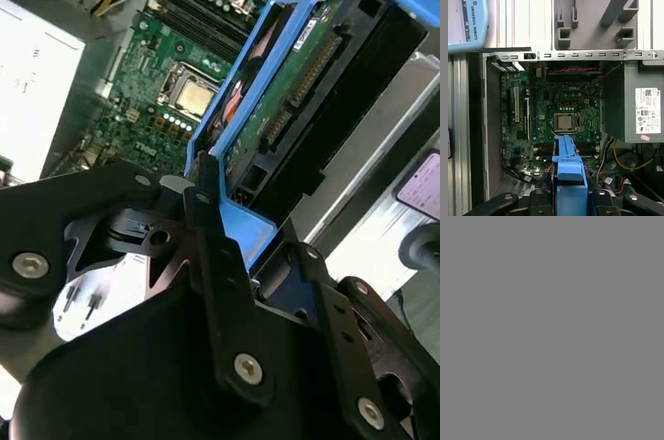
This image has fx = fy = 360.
**Relative to the disk at (285, 101), how far back does the spot at pixel (102, 48) sit? Measure in centimetres. No need to be exact. Write numbers in words.**
nineteen centimetres

**Could you estimate how far the spot at pixel (133, 118) is from the camera? Measure in centimetres. No need to be exact. Write numbers in words.**
forty-one centimetres

**how far the spot at pixel (337, 62) from the disk at (285, 101)
Measure in centimetres. No need to be exact. Write numbers in words.**
two centimetres

**Compute the depth of the spot at pixel (261, 97) in camera coordinates. Measure in centimetres. No need to be exact. Write numbers in words.**
fourteen centimetres

**What's the z-distance of the spot at pixel (337, 62) from the camera? Measure in centimetres. No need to be exact. Write numbers in words.**
twelve centimetres

**Straight-line distance, the spot at pixel (261, 97) to the spot at pixel (162, 192)? Measure in centimetres. No need to be exact. Write numbers in words.**
six centimetres

**In three-dimensional space, how far apart are the spot at pixel (133, 118) and the spot at pixel (102, 48)? Measure in centimetres. No need to be exact. Write numbers in words.**
ten centimetres

